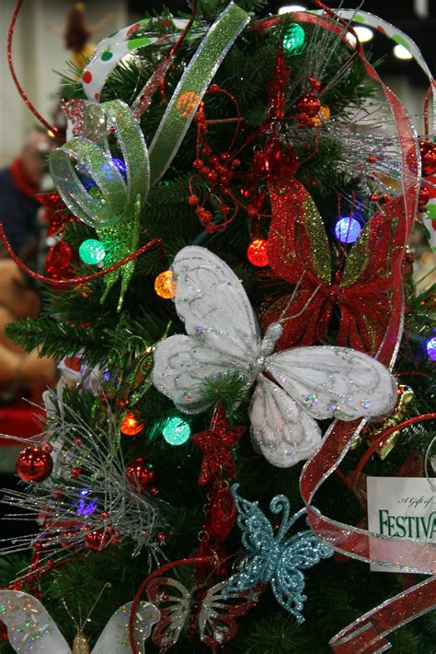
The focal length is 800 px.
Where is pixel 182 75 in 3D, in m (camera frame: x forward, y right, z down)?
(0.68, -0.03, -0.21)

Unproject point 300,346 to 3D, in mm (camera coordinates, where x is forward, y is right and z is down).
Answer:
(648, 66, 16)

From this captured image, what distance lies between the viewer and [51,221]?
2.68ft

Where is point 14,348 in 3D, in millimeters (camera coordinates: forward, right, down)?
(1927, -488, 52)

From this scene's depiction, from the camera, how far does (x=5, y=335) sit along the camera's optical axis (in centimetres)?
75

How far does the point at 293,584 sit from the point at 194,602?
0.27 ft

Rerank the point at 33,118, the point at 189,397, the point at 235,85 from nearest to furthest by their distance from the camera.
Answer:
the point at 189,397 < the point at 235,85 < the point at 33,118

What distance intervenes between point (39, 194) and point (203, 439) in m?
0.35

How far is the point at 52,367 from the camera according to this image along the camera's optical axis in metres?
1.93

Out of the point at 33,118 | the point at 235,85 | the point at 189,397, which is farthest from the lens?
the point at 33,118

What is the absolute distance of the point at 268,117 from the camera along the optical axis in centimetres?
69

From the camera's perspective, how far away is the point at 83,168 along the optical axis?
75 cm

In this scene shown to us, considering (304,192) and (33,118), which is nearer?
(304,192)

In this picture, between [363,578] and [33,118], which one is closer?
[363,578]

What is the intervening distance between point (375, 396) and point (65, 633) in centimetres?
34

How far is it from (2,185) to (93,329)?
146 centimetres

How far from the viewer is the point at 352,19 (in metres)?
0.74

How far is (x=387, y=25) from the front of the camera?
2.53ft

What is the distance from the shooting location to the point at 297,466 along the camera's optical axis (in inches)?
26.7

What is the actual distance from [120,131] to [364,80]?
27 cm

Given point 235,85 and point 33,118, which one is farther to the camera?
point 33,118

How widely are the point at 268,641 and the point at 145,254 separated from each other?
0.34 meters

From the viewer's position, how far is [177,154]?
0.75m
